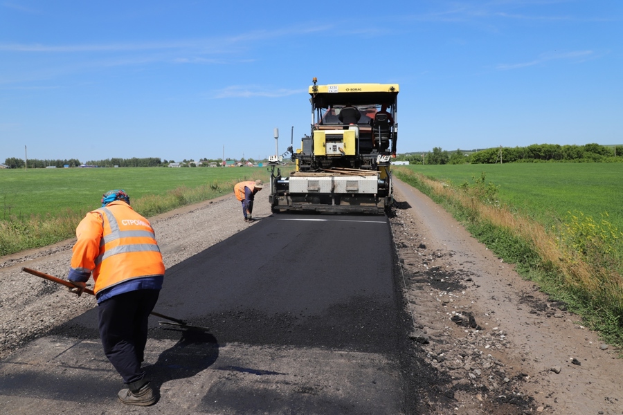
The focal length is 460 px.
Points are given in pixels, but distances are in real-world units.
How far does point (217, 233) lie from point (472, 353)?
24.3ft

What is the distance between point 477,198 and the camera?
1429 centimetres

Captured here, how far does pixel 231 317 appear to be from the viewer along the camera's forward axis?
484cm

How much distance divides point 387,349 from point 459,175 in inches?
1734

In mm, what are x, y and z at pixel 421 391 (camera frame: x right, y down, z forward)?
(810, 1353, 3389)

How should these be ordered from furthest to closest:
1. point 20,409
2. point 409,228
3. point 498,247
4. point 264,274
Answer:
point 409,228
point 498,247
point 264,274
point 20,409

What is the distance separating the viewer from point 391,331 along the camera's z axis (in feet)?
14.6

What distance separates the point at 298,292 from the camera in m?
5.70

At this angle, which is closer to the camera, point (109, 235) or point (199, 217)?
point (109, 235)

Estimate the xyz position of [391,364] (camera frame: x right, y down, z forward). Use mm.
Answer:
(650, 1274, 3756)

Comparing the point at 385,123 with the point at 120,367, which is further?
the point at 385,123

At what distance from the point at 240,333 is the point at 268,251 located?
12.0ft

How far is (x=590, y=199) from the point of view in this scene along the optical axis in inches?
695

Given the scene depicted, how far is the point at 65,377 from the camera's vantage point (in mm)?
3600

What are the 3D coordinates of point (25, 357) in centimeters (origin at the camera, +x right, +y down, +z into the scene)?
(-245, 129, 397)

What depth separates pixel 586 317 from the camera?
5.02 metres

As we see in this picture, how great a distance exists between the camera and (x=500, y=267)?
751cm

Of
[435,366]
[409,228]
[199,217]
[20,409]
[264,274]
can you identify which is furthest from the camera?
[199,217]

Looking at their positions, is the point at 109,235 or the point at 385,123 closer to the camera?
the point at 109,235

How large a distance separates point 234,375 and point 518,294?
4076 mm

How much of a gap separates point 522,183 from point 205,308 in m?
29.2

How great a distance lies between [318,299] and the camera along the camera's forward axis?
5441 millimetres

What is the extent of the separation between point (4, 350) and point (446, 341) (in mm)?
4074
